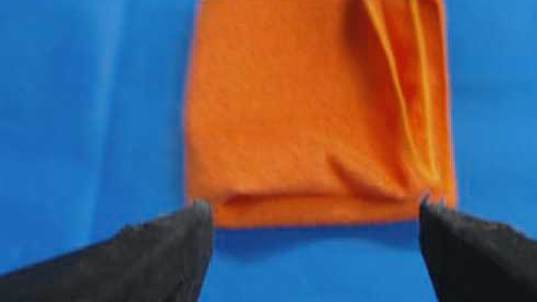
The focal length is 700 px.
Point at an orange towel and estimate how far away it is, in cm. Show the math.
Pixel: (318, 124)
Edge pixels: (186, 109), (447, 92)
Span in pixels = √((447 - 186)² + (109 - 92)²) = 262 px
Actual span ≈ 14.7 cm
Depth = focal length · actual span / span in pixels = 700 · 14.7 / 262 = 39.3 cm
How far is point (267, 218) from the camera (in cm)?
36.8
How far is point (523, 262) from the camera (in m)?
0.105
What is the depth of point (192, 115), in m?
0.389
